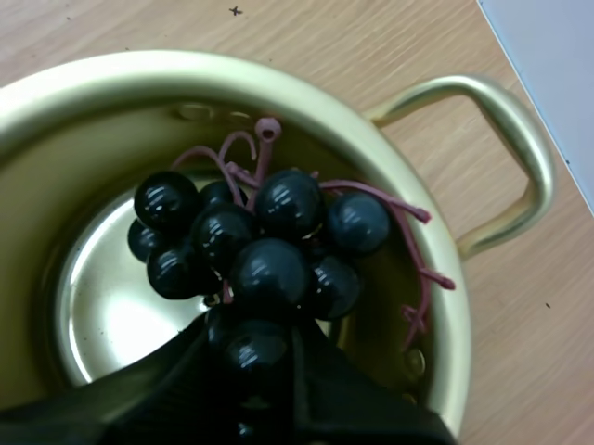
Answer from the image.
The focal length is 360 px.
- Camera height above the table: 170 millimetres
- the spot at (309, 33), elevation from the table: 0 millimetres
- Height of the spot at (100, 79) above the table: 72 millimetres
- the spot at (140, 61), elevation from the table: 72 millimetres
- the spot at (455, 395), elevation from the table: 77 millimetres
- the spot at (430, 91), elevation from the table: 83 millimetres
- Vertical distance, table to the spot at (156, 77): 72 millimetres
